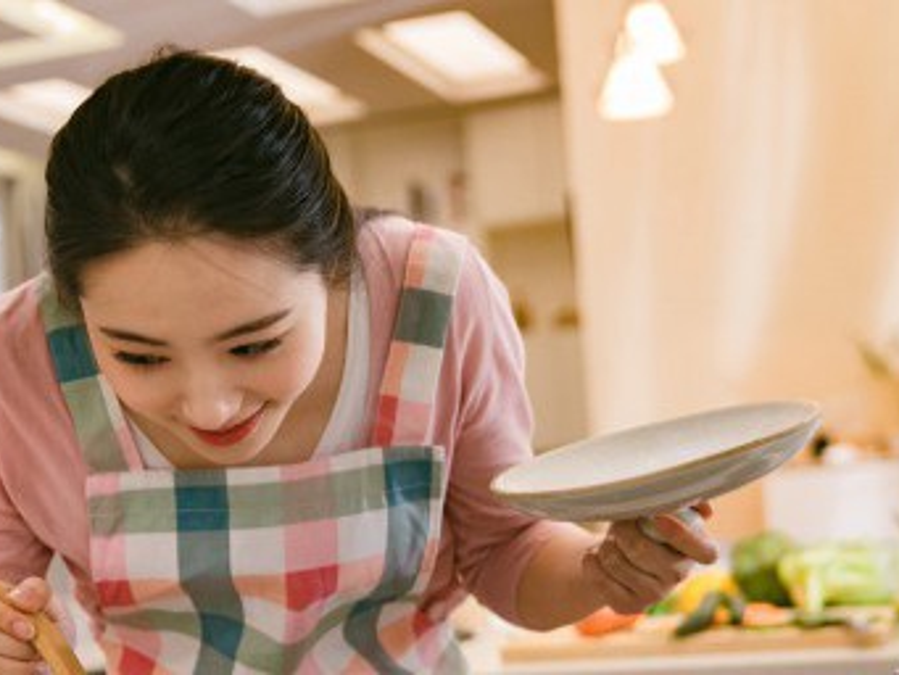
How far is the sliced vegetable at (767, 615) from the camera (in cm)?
229.3
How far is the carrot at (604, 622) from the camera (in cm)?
229.1
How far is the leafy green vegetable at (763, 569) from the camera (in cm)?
250.4
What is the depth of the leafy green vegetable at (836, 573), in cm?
242.2
